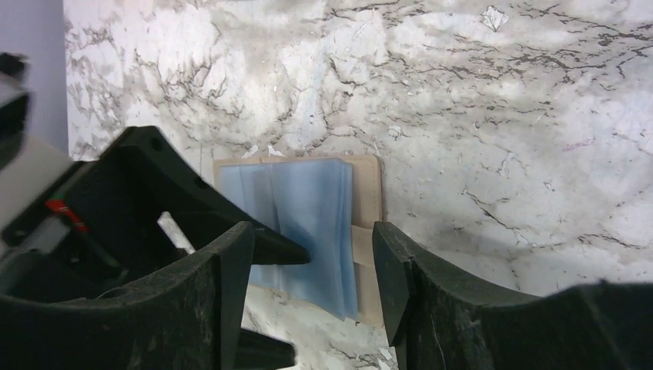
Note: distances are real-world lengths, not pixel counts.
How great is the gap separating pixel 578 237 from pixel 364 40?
143mm

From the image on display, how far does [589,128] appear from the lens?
0.131 metres

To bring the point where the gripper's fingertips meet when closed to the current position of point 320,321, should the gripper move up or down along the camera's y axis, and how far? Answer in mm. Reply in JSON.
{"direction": "down", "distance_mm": 77}

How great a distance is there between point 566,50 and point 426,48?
6.0 centimetres

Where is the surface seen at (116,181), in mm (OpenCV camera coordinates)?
(-107, -3, 167)

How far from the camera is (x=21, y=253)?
0.122m

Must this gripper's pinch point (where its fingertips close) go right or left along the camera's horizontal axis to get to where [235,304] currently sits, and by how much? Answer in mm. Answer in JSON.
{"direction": "left", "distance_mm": 26}

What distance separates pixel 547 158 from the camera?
141 millimetres

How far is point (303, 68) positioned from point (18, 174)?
156 millimetres

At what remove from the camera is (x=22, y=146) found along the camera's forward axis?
13.8 centimetres

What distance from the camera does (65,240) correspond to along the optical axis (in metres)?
0.146

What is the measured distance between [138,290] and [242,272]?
0.056 m

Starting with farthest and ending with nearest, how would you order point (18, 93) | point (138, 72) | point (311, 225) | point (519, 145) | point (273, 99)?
point (138, 72) → point (273, 99) → point (311, 225) → point (519, 145) → point (18, 93)

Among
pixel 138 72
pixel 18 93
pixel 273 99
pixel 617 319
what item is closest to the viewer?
pixel 617 319

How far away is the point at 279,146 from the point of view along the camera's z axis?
24.1cm

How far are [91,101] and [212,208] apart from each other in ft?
1.333

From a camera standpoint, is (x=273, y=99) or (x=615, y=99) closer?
(x=615, y=99)

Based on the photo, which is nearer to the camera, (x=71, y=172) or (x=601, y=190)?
(x=601, y=190)

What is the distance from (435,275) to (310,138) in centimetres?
15.2

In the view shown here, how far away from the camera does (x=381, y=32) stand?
0.181 m

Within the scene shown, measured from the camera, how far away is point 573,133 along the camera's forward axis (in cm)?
13.5

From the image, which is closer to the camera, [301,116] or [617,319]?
[617,319]

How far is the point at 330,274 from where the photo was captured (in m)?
0.208

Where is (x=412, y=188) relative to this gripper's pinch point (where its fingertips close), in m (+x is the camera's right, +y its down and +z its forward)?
(0.052, -0.018, 0.032)

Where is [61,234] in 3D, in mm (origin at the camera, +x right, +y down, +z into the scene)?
(-116, 21, 143)

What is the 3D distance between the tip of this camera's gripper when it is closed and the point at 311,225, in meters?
0.066

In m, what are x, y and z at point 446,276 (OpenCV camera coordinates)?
(0.030, 0.023, 0.084)
